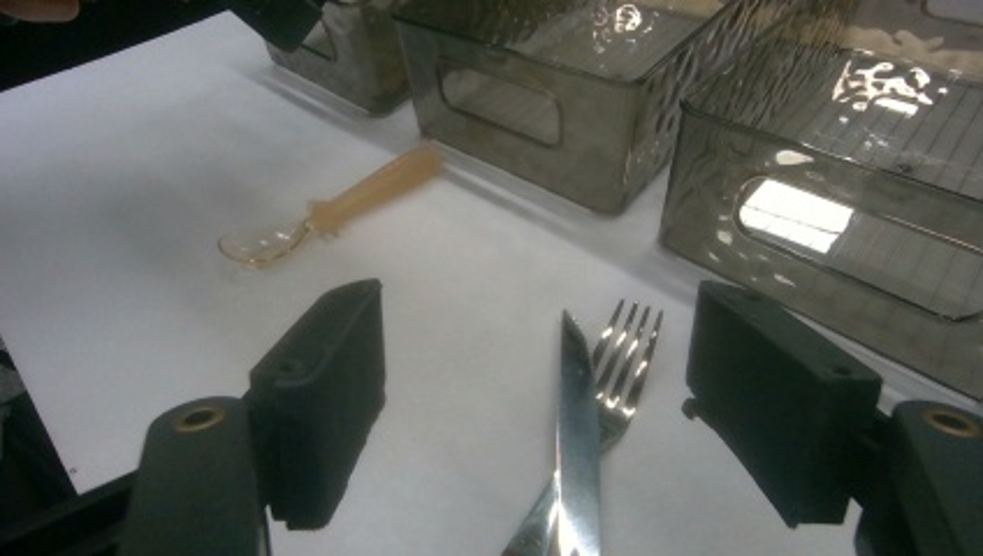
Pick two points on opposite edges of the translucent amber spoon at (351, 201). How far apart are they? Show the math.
True size ≈ 12.7 cm
Edges: (230, 258), (441, 160)
Size in pixels = √((441 − 230)² + (258 − 160)²) = 233 px
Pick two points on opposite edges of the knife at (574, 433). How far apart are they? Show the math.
True size ≈ 1.5 cm
Edges: (557, 433), (599, 433)
Size in pixels = 599 − 557 = 42 px
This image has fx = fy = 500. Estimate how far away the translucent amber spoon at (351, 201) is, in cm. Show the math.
Depth = focal length × true size / size in pixels = 500 × 12.7 / 233 = 27.3 cm
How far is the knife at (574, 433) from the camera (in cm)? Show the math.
Depth = focal length × true size / size in pixels = 500 × 1.5 / 42 = 17.9 cm
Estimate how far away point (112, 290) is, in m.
0.26
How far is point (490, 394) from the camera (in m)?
0.20
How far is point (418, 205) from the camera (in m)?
0.28
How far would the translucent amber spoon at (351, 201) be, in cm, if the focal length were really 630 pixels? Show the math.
Depth = focal length × true size / size in pixels = 630 × 12.7 / 233 = 34.3 cm
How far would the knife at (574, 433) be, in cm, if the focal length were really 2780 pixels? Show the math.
Depth = focal length × true size / size in pixels = 2780 × 1.5 / 42 = 99.3 cm
